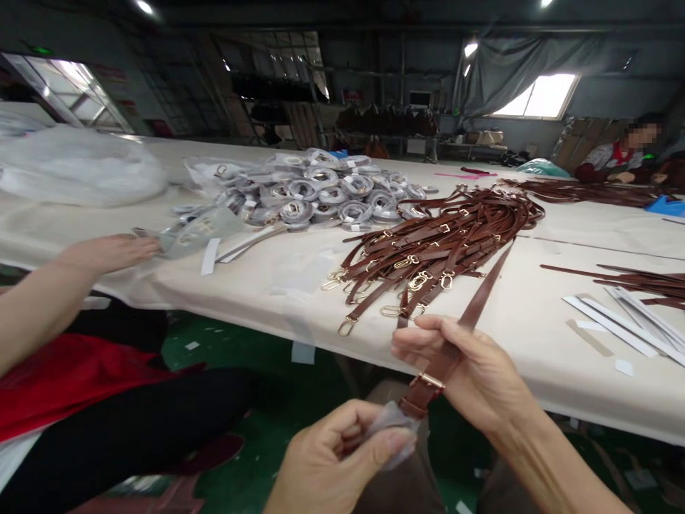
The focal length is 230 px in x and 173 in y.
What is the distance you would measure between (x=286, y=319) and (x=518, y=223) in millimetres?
752

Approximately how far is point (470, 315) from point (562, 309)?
33.1cm

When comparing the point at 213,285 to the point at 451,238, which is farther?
the point at 213,285

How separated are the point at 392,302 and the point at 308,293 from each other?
0.18 metres

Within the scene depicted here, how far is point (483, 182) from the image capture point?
1229 mm

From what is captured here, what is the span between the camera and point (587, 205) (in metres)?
0.75

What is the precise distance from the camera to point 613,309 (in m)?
0.33

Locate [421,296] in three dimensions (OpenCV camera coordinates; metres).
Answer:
(0.157, 0.108, 0.448)

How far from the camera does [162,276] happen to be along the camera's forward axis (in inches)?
26.35

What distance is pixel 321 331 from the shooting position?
49.6cm

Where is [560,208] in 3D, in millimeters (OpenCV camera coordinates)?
(918, -283, 747)

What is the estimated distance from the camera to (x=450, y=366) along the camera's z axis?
20.3 cm

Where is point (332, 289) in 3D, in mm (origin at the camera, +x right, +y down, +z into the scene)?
(-15, 90, 522)

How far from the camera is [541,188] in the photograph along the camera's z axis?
1022 mm

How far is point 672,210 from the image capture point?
58.9 cm

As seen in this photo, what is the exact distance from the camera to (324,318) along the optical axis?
47.7 centimetres

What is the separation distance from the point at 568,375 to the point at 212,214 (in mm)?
917

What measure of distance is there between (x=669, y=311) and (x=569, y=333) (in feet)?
0.86

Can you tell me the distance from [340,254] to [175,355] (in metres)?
1.14
